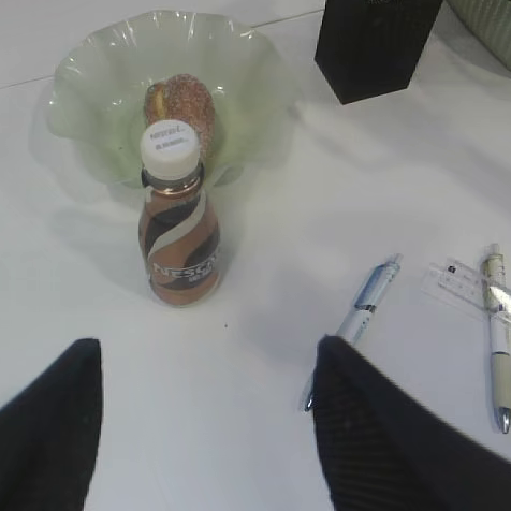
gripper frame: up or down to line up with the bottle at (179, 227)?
Down
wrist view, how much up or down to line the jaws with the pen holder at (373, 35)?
6.9 cm up
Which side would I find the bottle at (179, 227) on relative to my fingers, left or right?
Left
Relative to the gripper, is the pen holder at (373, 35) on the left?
Nope
